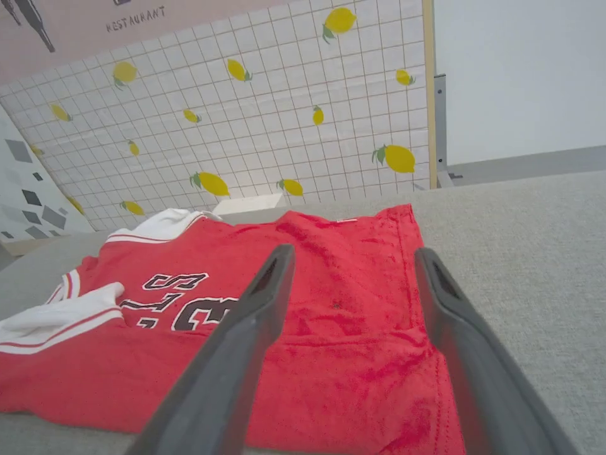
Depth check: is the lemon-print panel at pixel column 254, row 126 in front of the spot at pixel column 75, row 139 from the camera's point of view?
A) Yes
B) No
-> A
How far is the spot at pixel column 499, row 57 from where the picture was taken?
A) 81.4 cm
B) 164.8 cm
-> A
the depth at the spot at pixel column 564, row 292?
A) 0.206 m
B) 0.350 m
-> A
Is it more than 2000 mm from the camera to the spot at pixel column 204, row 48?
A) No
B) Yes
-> A
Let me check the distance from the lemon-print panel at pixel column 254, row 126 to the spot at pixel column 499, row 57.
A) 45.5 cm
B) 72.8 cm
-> B
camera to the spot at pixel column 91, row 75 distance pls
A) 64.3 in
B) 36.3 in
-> B
